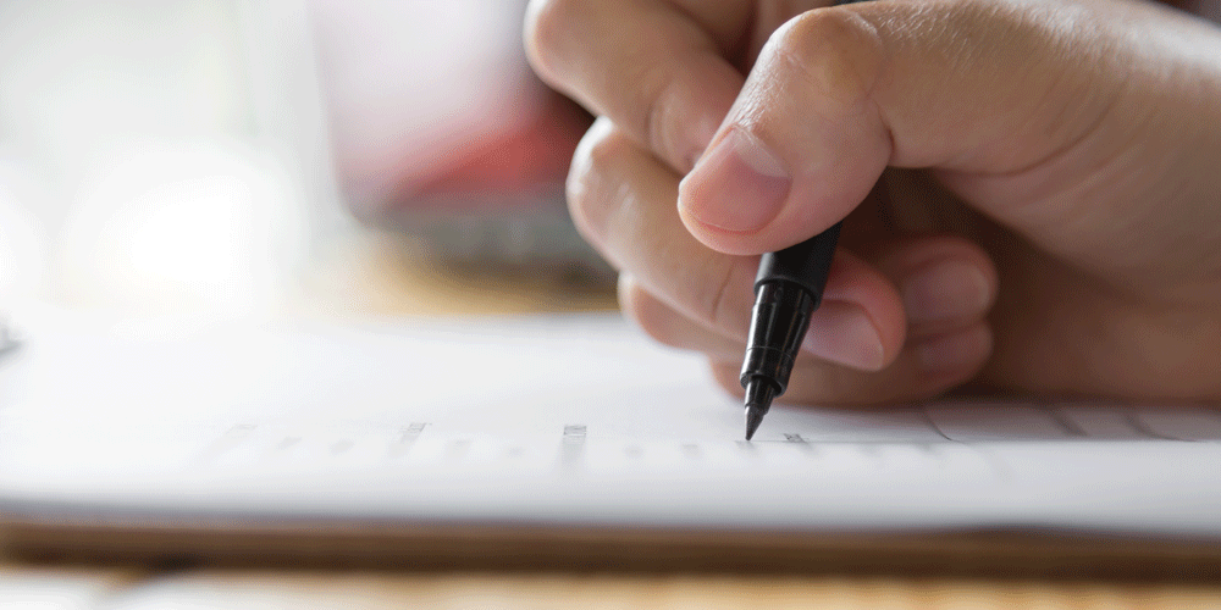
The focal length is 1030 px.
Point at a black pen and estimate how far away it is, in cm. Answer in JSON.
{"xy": [783, 317], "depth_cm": 12.5}
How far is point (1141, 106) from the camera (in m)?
0.131
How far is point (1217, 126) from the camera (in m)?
0.132
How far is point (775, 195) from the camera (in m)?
0.125
